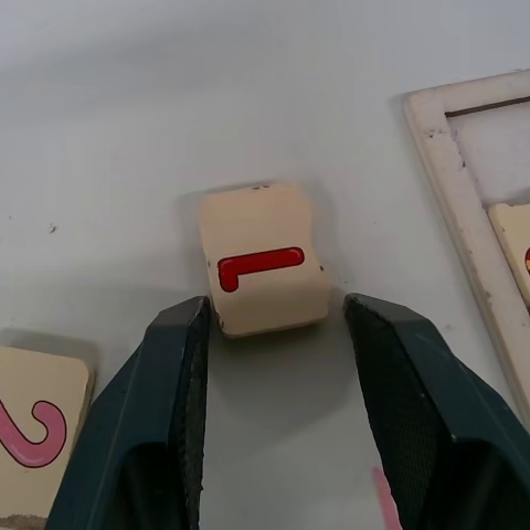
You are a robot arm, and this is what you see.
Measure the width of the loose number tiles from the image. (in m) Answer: Around 0.025 metres across.
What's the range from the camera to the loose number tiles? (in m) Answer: The loose number tiles sits about 0.103 metres away.
